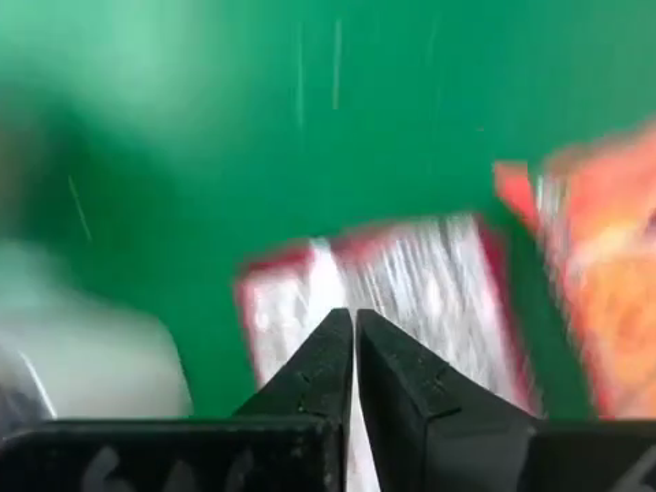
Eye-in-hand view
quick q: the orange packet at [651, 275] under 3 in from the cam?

Nope

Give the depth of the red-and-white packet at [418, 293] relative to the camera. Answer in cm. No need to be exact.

18 cm

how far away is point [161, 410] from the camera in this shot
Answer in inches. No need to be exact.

8 in

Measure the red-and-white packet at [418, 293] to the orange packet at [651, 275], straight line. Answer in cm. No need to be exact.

8 cm

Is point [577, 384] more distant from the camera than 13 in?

Nope

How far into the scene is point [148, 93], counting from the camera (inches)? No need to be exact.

9 in

